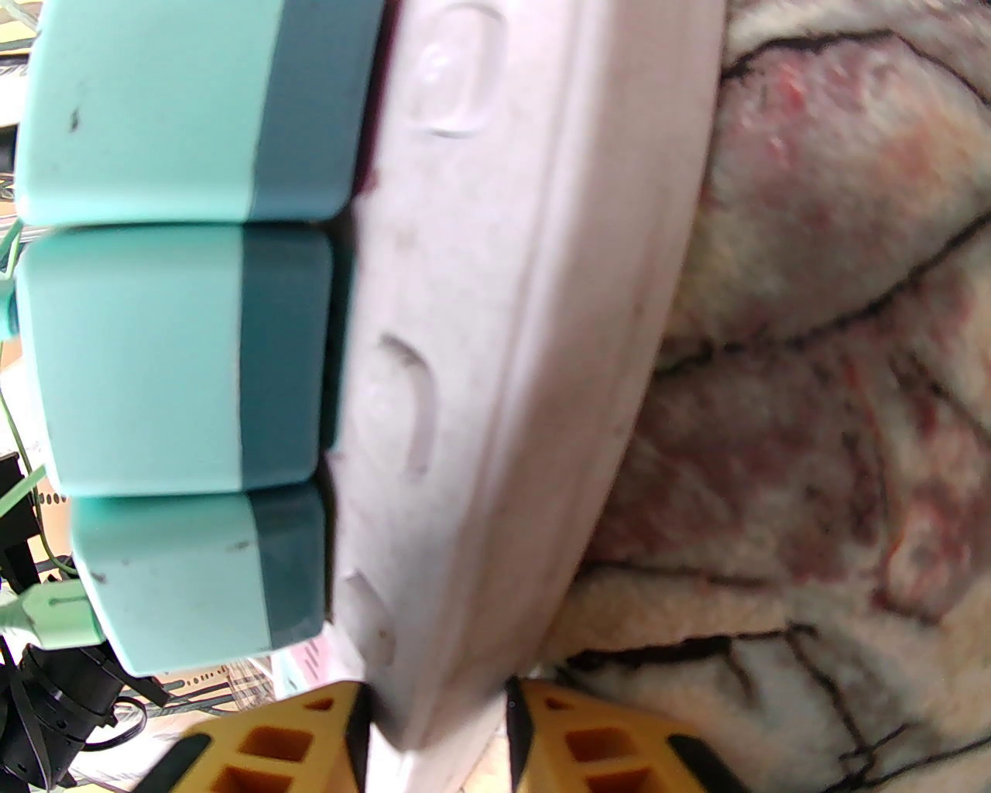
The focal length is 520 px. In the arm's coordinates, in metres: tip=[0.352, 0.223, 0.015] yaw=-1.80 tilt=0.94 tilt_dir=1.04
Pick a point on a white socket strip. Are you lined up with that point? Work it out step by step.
White socket strip: at (503, 348)
Spot straight below the gripper: (459, 660)
Offset right in the image ≈ 0.021 m
Offset up in the image ≈ 0.061 m
Image right, in the arm's axes = (cos(yaw), sin(yaw)) = (cos(-1.80), sin(-1.80)) = (-0.227, -0.974)
Image up, in the arm's axes = (-sin(yaw), cos(yaw)) = (0.974, -0.227)
Move = offset right · image right + offset up · image up = 0.021 · (-0.227, -0.974) + 0.061 · (0.974, -0.227) = (0.055, -0.034) m
New position = tip + move = (0.352, 0.223) + (0.055, -0.034) = (0.407, 0.189) m
Length of the move = √(0.055² + (-0.034)²) = 0.065 m
Lined up (within 0.02 m)? 0.065 ≥ 0.02, so no
